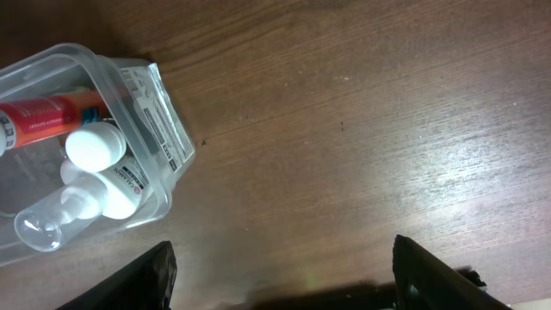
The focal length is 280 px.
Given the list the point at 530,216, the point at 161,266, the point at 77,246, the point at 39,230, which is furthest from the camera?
the point at 77,246

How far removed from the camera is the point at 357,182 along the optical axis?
294mm

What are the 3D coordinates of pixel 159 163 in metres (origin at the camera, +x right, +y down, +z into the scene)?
(-0.086, 0.007, 0.212)

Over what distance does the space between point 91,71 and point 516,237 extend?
422 mm

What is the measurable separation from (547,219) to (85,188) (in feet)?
1.408

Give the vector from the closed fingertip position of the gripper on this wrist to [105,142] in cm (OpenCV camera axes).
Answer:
(-10.7, -4.2, 8.3)

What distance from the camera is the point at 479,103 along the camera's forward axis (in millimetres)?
256

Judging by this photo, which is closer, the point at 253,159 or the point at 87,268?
the point at 253,159

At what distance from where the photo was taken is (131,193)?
0.211 meters

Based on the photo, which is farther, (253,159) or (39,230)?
(253,159)

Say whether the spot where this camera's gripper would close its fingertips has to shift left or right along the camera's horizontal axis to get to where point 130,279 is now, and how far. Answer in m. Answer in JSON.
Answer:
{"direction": "left", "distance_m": 0.035}

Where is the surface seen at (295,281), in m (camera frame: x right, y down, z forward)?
(0.028, 0.159, 0.349)

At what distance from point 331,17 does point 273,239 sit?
242 mm

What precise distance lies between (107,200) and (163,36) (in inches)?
6.10

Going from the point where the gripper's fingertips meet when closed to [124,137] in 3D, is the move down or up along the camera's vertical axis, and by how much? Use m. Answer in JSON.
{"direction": "up", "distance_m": 0.046}

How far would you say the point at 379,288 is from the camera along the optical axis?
1.118 feet

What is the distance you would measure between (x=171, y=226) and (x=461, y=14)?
0.362 meters

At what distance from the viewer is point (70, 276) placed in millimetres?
384

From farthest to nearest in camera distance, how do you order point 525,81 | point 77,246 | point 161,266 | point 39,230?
point 77,246
point 525,81
point 39,230
point 161,266

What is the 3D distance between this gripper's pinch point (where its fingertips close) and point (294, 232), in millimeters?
237

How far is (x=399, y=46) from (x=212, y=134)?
0.195 meters

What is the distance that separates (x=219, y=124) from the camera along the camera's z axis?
28.5 centimetres

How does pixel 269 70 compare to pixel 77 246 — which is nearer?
pixel 269 70

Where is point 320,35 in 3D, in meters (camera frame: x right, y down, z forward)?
(0.042, -0.105, 0.247)

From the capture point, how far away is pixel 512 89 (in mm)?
248

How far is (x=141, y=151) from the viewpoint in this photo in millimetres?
196

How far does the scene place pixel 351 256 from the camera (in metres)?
0.328
